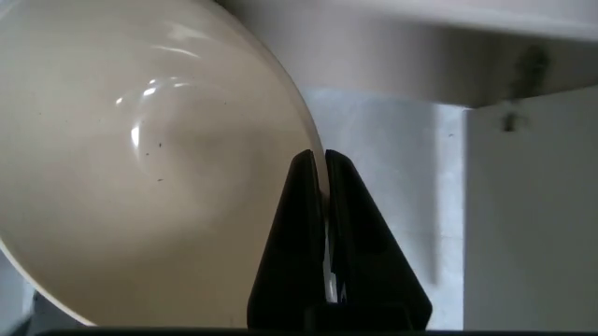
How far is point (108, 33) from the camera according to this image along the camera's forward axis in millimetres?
139

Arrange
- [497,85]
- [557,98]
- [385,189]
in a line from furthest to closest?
[385,189]
[497,85]
[557,98]

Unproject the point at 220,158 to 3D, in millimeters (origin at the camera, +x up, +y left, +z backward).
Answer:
(5, 44, -170)

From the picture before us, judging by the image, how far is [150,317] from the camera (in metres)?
0.15

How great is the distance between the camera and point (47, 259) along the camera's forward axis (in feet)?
0.47

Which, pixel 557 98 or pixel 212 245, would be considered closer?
pixel 212 245

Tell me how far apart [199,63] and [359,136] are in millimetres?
497

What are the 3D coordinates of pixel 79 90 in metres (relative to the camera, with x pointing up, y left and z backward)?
(0.038, 0.110, -0.151)

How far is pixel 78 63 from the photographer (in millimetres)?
144

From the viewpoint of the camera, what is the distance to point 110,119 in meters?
0.16

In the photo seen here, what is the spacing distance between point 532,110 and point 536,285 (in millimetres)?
193

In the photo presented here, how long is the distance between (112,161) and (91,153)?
1.1 centimetres

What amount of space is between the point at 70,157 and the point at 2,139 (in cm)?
2.6

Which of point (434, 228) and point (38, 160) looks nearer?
point (38, 160)

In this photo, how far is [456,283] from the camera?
635 millimetres

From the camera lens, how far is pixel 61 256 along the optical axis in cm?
14.8

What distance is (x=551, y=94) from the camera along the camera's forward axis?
31.2cm

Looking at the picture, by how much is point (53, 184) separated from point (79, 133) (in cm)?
2.9

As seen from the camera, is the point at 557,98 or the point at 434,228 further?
the point at 434,228

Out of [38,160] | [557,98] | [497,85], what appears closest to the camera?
[38,160]

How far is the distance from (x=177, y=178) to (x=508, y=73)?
1.353 ft

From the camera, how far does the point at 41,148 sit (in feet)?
0.49

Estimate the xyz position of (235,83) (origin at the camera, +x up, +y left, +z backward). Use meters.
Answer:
(0.041, 0.031, -0.151)
